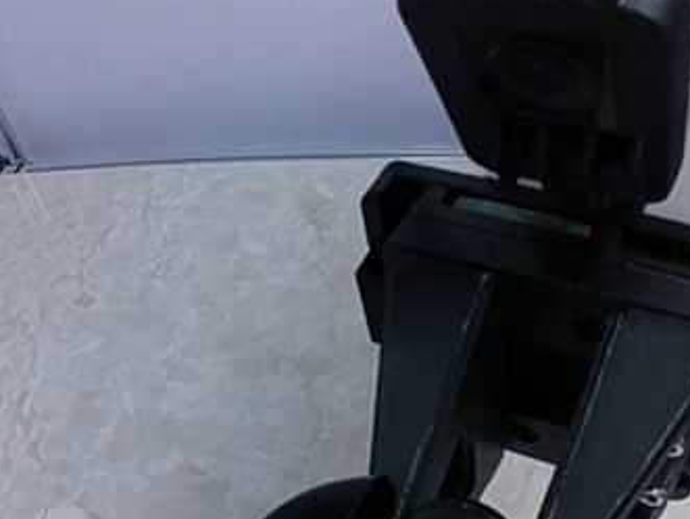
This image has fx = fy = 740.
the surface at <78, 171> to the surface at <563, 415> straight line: 0.675 m
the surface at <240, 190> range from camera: 0.645 m
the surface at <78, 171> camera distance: 0.727 m
